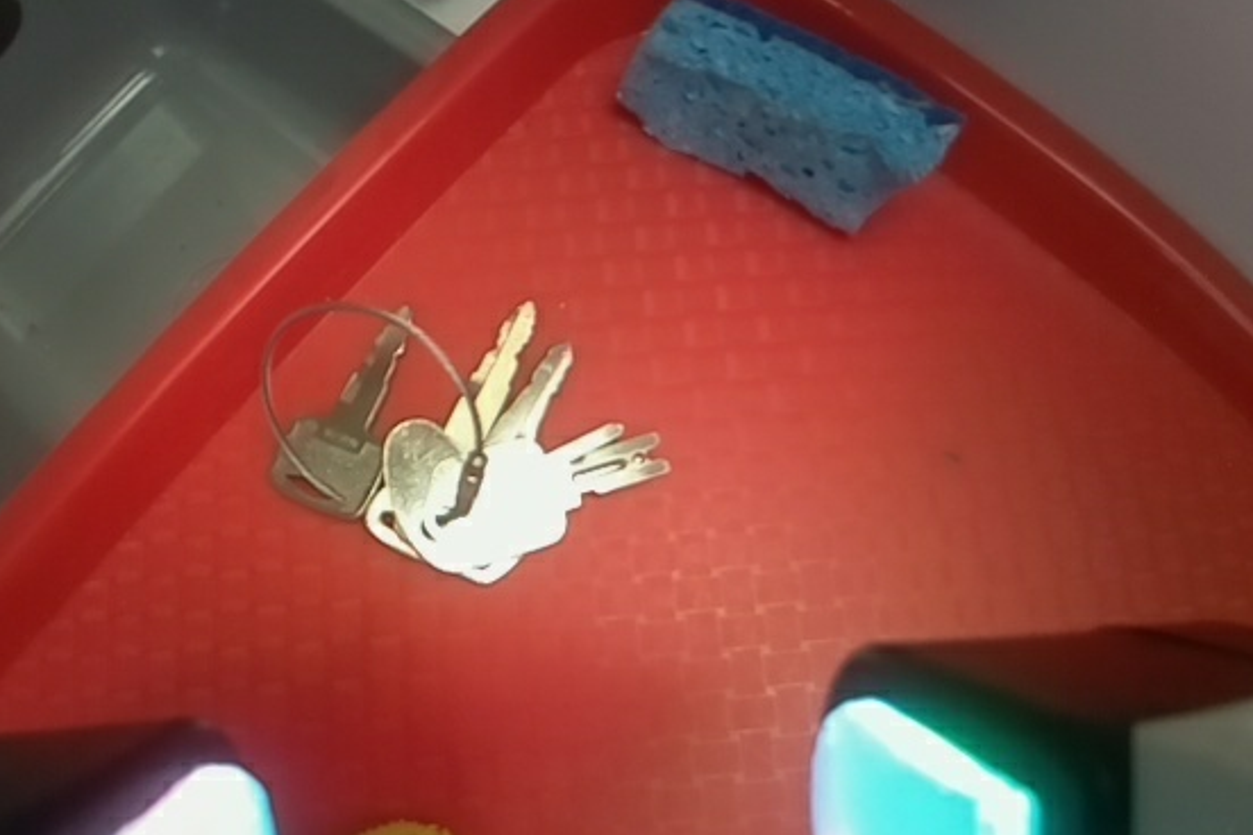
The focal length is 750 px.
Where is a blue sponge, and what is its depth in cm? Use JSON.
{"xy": [786, 105], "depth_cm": 14.8}
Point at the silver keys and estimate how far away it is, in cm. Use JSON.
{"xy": [450, 459], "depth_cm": 15.3}
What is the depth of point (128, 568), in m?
0.155
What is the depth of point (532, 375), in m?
0.160
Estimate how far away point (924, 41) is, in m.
0.160
